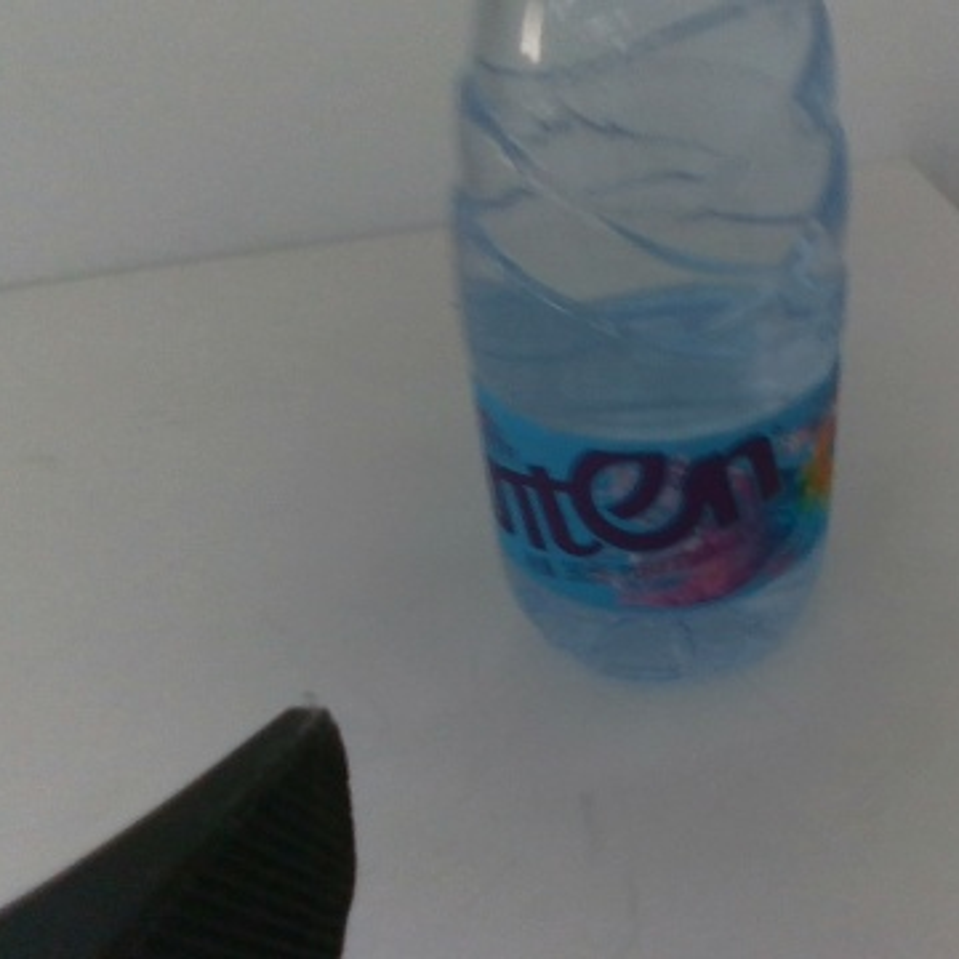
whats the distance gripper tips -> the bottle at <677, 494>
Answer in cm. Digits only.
8
